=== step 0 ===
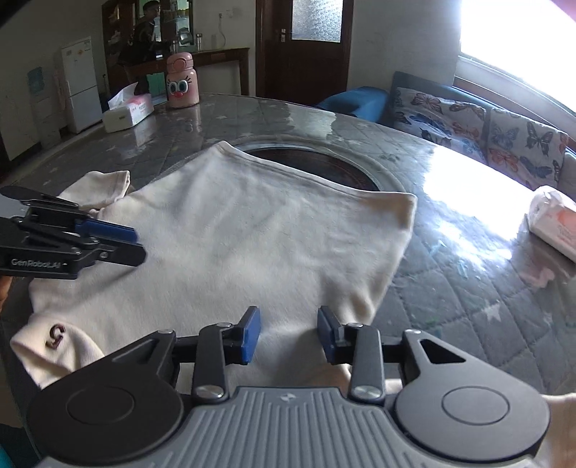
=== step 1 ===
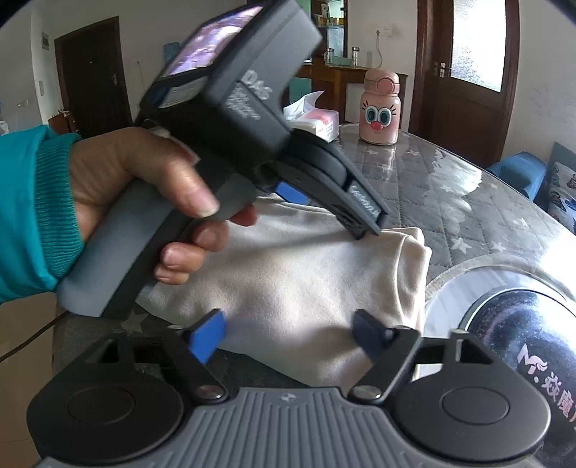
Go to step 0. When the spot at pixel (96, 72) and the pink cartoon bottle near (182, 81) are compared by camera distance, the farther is the spot at pixel (96, 72).
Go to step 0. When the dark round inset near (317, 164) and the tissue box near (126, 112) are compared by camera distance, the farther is the tissue box.
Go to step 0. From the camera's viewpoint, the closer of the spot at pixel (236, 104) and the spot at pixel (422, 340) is the spot at pixel (422, 340).
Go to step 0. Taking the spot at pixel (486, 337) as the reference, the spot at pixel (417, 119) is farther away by 1149 millimetres.
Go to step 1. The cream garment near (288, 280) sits 179 millimetres from the camera.
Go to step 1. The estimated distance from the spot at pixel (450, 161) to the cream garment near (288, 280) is 445 millimetres.
